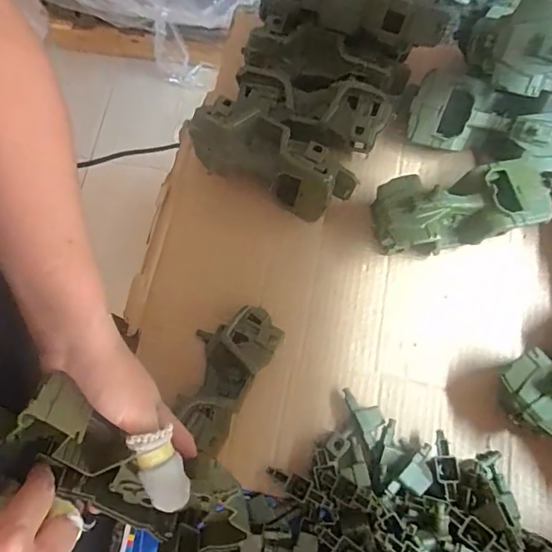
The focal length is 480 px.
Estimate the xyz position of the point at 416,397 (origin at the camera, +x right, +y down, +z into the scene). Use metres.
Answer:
(0.141, 0.123, 0.489)

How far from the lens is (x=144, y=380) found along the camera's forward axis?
0.924 feet

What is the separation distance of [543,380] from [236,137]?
0.377 metres

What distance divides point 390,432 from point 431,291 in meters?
0.163

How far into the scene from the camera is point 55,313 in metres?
0.269

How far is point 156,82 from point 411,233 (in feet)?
4.413

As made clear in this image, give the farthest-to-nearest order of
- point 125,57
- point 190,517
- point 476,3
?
point 125,57 > point 476,3 > point 190,517

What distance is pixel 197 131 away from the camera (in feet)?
1.753

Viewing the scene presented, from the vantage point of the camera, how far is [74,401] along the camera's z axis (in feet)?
0.865

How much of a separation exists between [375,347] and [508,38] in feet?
1.031

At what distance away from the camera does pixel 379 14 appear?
53.6cm

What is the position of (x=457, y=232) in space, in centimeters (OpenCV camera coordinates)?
(19.3, -4.5, 53.5)

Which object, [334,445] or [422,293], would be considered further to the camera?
[422,293]

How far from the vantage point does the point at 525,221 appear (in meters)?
0.510

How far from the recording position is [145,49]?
1529 mm

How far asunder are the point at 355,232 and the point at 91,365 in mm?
363

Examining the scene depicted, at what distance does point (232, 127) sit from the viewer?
519 mm

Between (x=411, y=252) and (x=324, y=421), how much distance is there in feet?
0.691

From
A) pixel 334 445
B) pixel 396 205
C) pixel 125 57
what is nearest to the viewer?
pixel 334 445

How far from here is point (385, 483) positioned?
16.84 inches

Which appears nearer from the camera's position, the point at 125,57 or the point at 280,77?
the point at 280,77

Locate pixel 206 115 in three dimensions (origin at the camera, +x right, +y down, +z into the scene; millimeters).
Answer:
(-76, -171, 524)

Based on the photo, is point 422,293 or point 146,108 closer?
point 422,293
